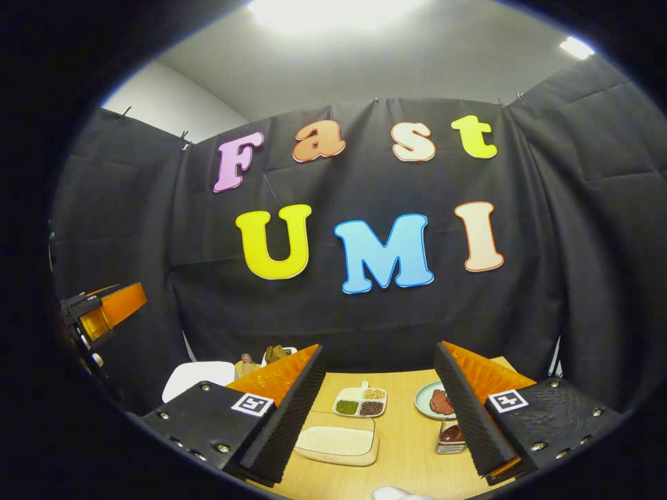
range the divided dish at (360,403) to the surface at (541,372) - 0.816 m.
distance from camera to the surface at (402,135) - 0.827 m.
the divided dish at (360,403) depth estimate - 0.525 m.
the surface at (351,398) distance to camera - 0.551 m.
